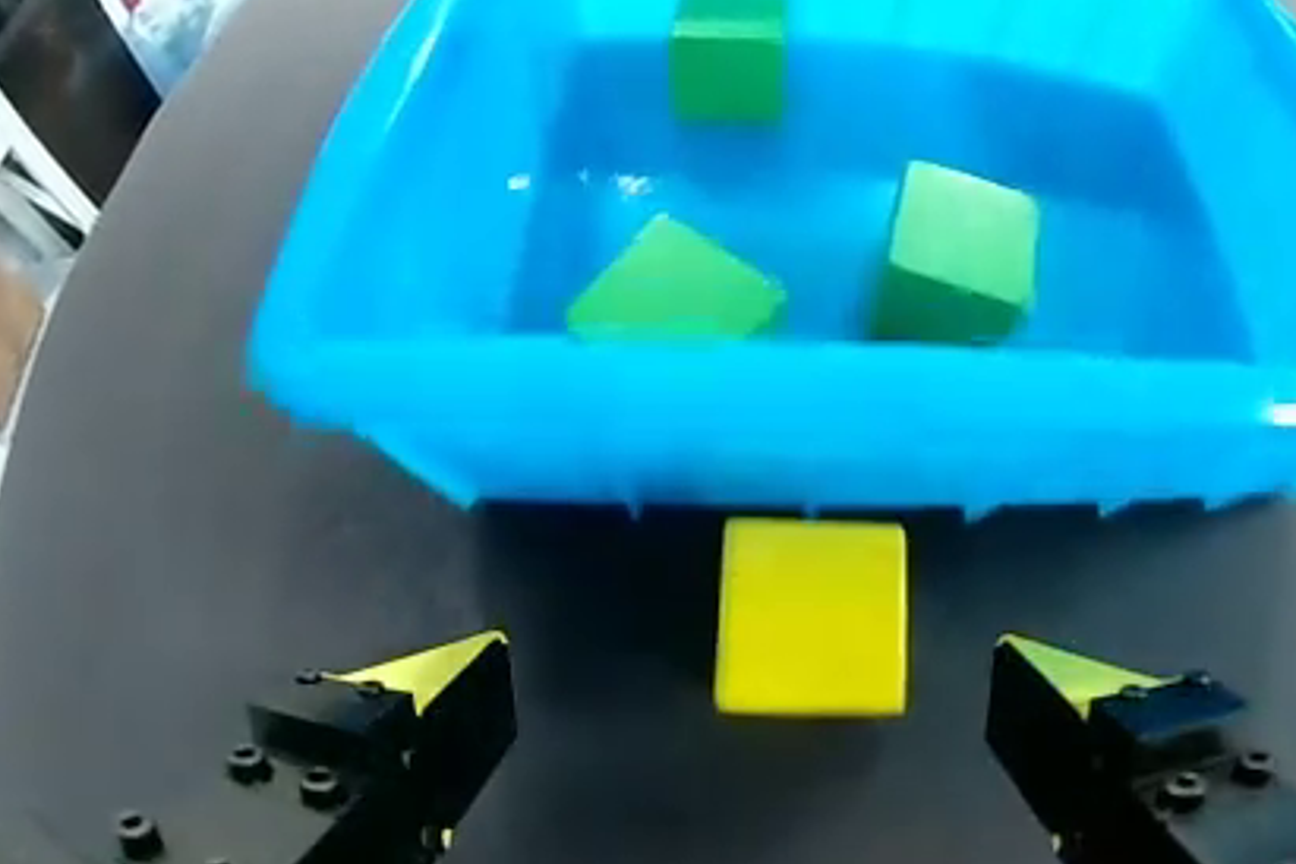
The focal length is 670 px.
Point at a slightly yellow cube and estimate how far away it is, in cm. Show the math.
Position in the image: (815, 594)
Edges: (720, 616), (903, 616)
Apparent size = 903 - 720 = 183 px
True size ≈ 2.9 cm
Depth = focal length × true size / apparent size = 670 × 2.9 / 183 = 10.6 cm
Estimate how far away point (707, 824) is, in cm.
11.1
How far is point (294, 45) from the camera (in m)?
0.206
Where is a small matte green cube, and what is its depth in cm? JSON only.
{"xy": [729, 36], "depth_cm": 14.5}
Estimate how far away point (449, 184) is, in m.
0.107
